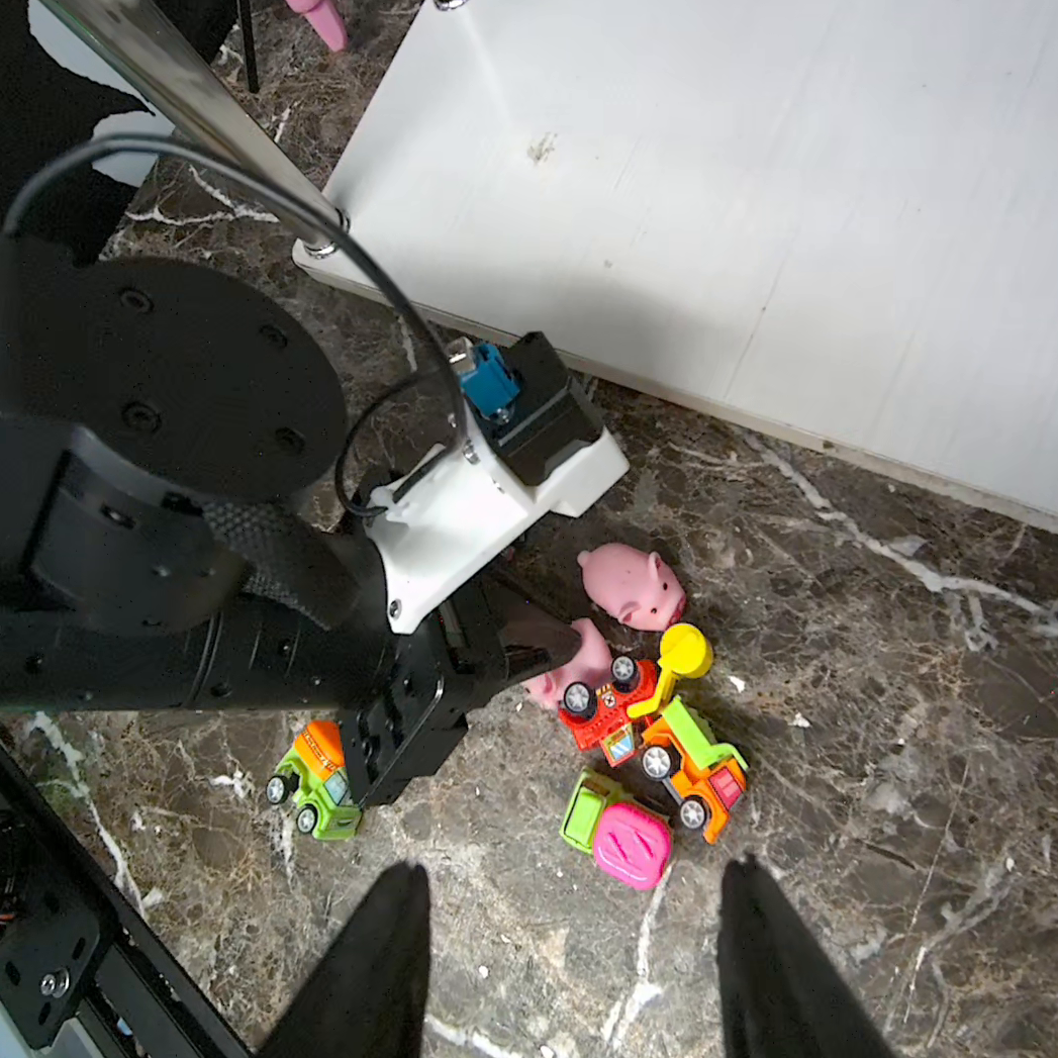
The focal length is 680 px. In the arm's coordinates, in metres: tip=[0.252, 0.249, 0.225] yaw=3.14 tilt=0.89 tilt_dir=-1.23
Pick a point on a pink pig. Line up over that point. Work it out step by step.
Pink pig: pixel (636, 591)
Where the gripper would land: (763, 814)
Offset right in the picture: about -0.043 m
Offset up in the picture: about 0.085 m
Picture right, in the arm's axes = (cos(yaw), sin(yaw)) = (cos(3.14), sin(3.14)) = (-1.000, 0.002)
Picture up, in the arm's axes = (-sin(yaw), cos(yaw)) = (-0.002, -1.000)
Move = offset right * picture right + offset up * picture up = -0.043 * (-1.000, 0.002) + 0.085 * (-0.002, -1.000) = (0.043, -0.085) m
New position = tip + move = (0.252, 0.249) + (0.043, -0.085) = (0.295, 0.164) m
Length of the move = sqrt(0.043^2 + (-0.085)^2) = 0.095 m
Lined up before moving (within 0.02 m)? 0.095 >= 0.02, so no
